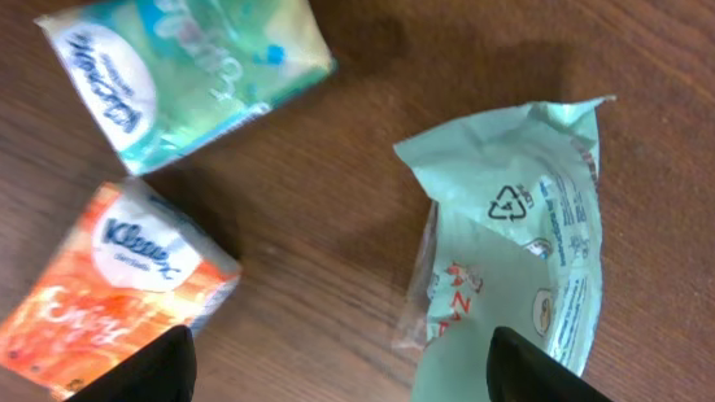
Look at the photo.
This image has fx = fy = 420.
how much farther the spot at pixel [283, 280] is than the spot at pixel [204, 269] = 3 centimetres
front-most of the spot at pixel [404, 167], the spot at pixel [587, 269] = the spot at pixel [587, 269]
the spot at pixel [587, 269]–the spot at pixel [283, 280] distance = 10 centimetres
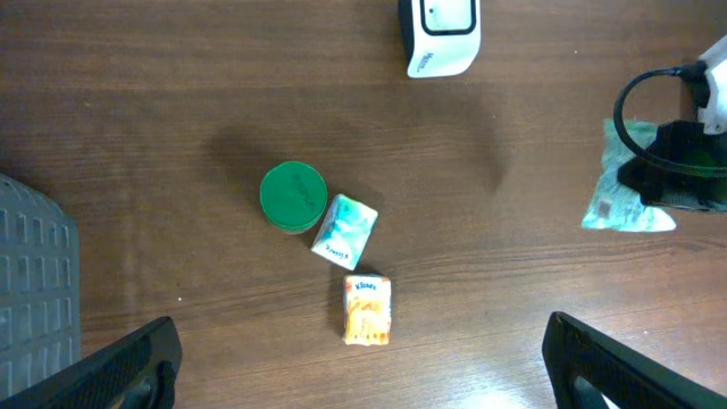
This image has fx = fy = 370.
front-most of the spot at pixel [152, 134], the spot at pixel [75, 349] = the spot at pixel [75, 349]
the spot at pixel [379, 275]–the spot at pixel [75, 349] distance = 31 centimetres
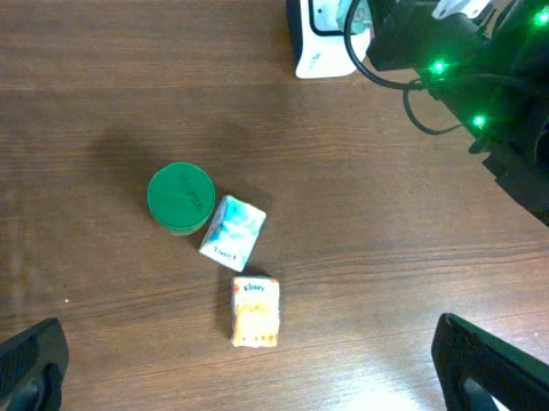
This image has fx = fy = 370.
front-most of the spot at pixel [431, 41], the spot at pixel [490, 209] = the spot at pixel [431, 41]
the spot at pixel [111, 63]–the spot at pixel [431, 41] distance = 36 centimetres
